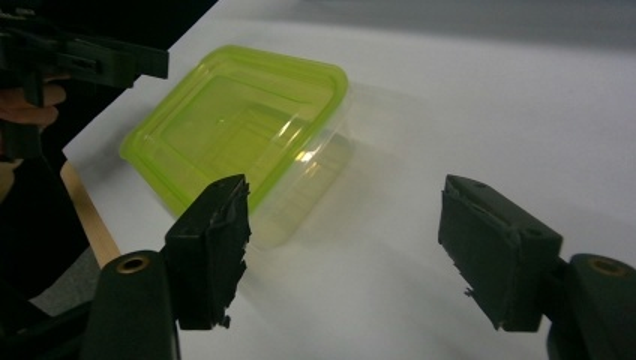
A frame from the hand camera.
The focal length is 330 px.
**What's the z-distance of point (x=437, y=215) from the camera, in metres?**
In this image, the depth of point (x=437, y=215) is roughly 0.159 m.

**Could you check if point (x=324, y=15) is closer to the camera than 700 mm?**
Yes.

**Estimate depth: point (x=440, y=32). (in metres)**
Point (x=440, y=32) lies at roughly 0.228 m from the camera.

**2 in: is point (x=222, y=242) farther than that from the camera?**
Yes.

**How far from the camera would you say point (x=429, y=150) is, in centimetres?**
The z-distance from the camera to point (x=429, y=150) is 18.0 cm.

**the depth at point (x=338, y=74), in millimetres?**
The distance from the camera to point (x=338, y=74) is 171 mm.

